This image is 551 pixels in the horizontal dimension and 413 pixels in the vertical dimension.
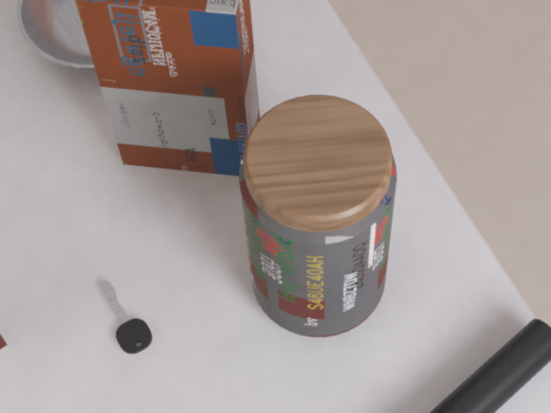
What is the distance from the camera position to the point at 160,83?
0.665 metres

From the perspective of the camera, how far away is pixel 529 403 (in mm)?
666

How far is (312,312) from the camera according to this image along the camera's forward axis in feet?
2.141

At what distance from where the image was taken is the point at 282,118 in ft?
1.939

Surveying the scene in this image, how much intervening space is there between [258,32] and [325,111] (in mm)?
228

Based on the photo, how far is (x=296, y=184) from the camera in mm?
571

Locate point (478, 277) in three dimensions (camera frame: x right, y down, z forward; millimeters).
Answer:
(125, 44, 706)

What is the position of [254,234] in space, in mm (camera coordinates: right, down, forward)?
(-11, 15, 606)

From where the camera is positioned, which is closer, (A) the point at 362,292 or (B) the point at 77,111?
(A) the point at 362,292

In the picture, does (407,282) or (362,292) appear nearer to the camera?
(362,292)

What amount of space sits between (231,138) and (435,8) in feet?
3.950

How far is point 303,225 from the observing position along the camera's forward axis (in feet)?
1.866

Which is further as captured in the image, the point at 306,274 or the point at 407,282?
the point at 407,282

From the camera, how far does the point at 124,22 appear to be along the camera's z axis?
618 mm

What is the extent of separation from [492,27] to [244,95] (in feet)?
4.035

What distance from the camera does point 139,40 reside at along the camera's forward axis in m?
0.631

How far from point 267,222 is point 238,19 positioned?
11.4cm

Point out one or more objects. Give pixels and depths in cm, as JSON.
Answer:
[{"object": "jar", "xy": [318, 213], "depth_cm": 56.3}]
